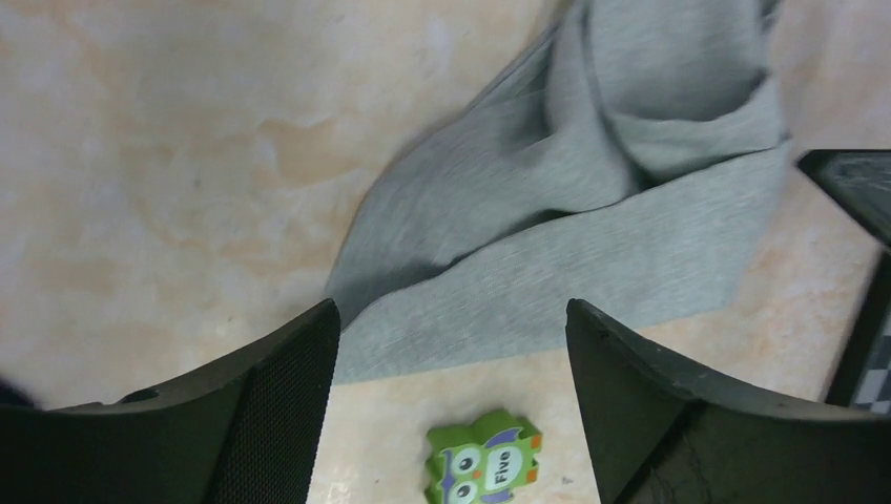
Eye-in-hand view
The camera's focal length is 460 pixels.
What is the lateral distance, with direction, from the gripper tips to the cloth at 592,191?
Right: 7.1 centimeters.
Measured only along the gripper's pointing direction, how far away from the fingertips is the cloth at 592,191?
9.3 centimeters.
